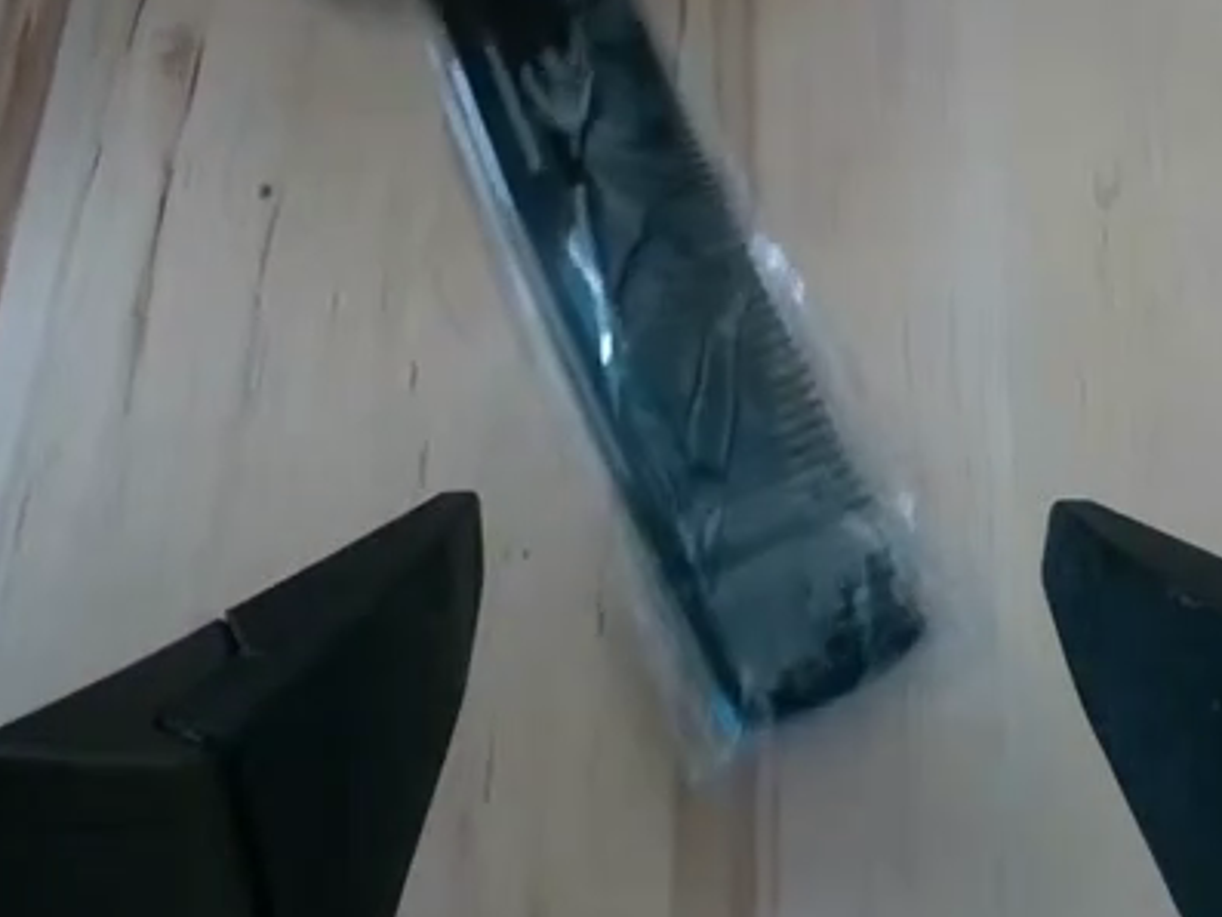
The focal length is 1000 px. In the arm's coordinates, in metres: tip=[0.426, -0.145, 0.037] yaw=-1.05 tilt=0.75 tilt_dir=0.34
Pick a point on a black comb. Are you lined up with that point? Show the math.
Black comb: at (666, 376)
Spot straight below the gripper: (743, 581)
Gap right in the picture ≈ -0.010 m
Gap up in the picture ≈ 0.025 m
Picture right, in the arm's axes = (cos(yaw), sin(yaw)) = (cos(-1.05), sin(-1.05)) = (0.498, -0.867)
Picture up, in the arm's axes = (-sin(yaw), cos(yaw)) = (0.867, 0.498)
Move = gap right × picture right + gap up × picture up = -0.010 × (0.498, -0.867) + 0.025 × (0.867, 0.498) = (0.017, 0.021) m
New position = tip + move = (0.426, -0.145) + (0.017, 0.021) = (0.443, -0.124) m
Distance to move = √(0.017² + 0.021²) = 0.027 m
Lined up (within 0.02 m)? 0.027 ≥ 0.02, so no
